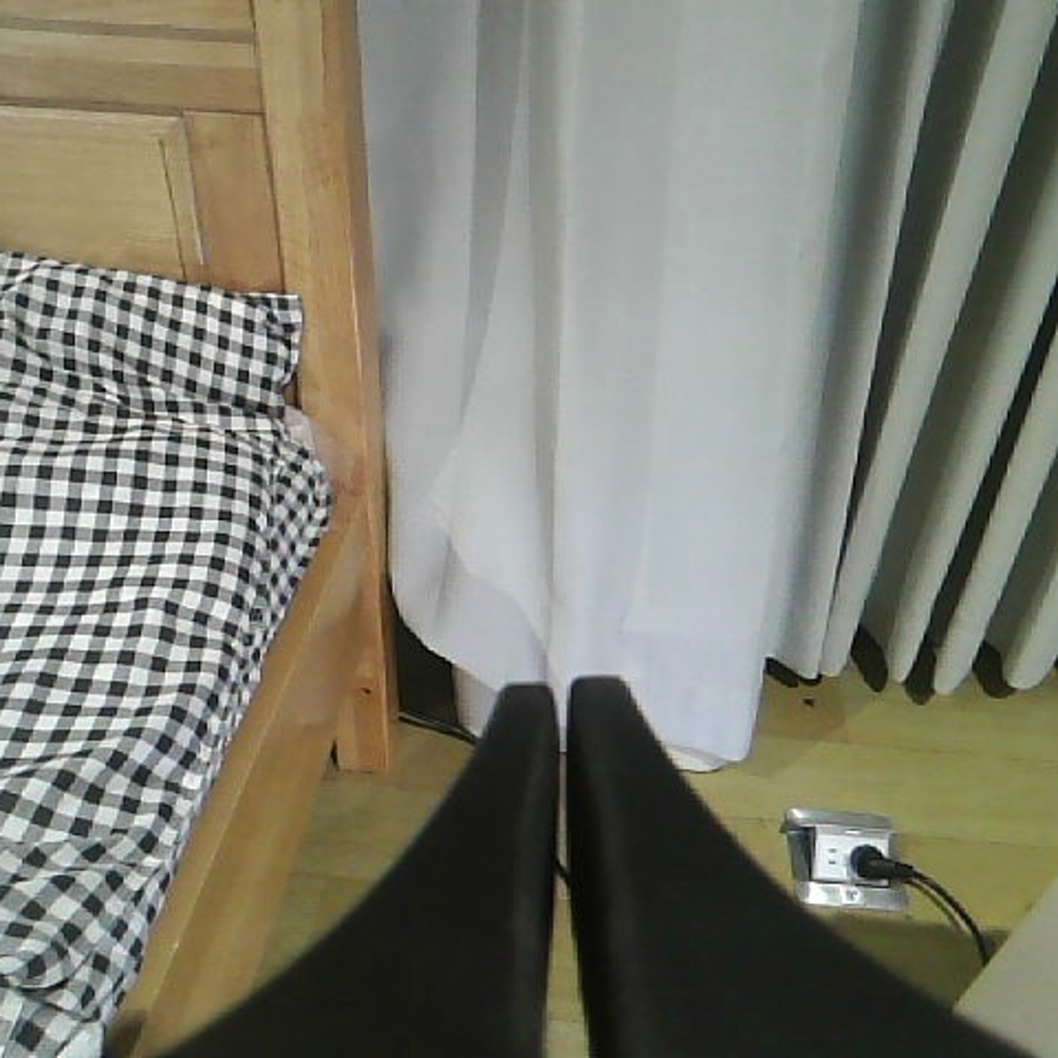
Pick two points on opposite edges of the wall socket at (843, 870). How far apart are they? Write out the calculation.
True span: about 10.5 cm
Opposite edges: (841, 908), (847, 811)
Span in pixels = sqrt((847 - 841)^2 + (908 - 811)^2) = 97 px
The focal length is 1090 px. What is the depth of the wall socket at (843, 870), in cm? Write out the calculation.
Depth = focal length * true span / span in pixels = 1090 * 10.5 / 97 = 118.0 cm
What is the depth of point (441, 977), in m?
0.07
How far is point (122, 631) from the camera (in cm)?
69.2
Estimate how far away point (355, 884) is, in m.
1.15
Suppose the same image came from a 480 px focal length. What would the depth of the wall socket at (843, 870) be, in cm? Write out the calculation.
Depth = focal length * true span / span in pixels = 480 * 10.5 / 97 = 52.0 cm
